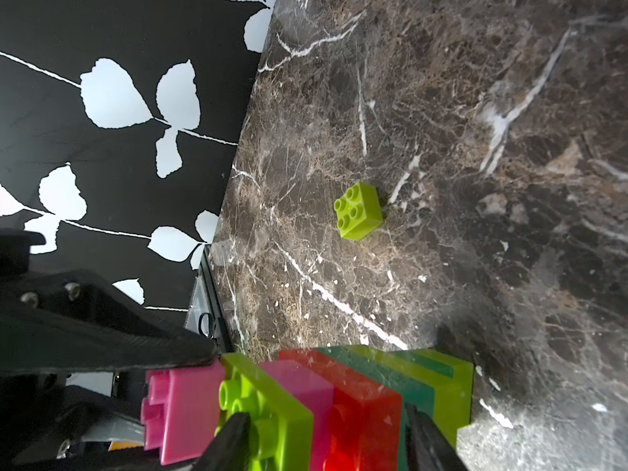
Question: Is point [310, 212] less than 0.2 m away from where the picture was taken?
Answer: no

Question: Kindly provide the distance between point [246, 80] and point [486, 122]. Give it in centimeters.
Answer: 51.1 cm

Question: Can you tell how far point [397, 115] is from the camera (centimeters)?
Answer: 23.8 cm

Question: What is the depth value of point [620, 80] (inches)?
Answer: 5.0 in

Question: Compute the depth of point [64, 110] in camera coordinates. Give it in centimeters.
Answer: 50.5 cm

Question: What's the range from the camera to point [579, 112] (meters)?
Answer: 0.139 m

